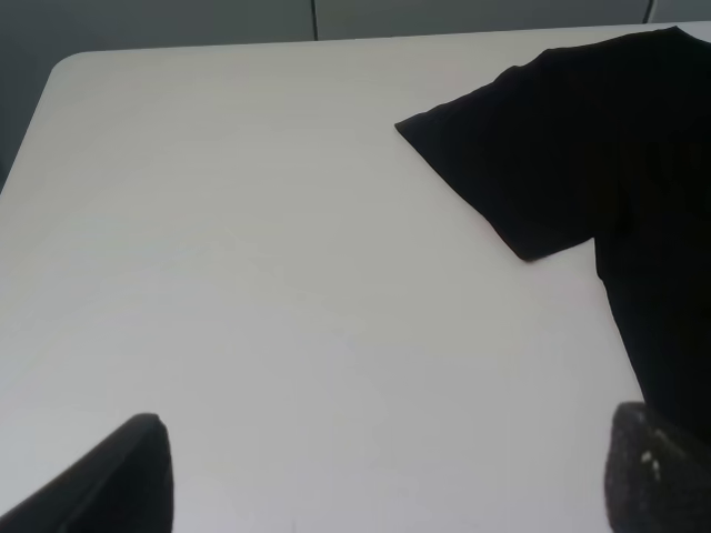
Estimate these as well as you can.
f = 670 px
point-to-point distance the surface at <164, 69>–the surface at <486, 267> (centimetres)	36
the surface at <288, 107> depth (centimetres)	60
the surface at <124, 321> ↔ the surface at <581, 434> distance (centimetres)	30
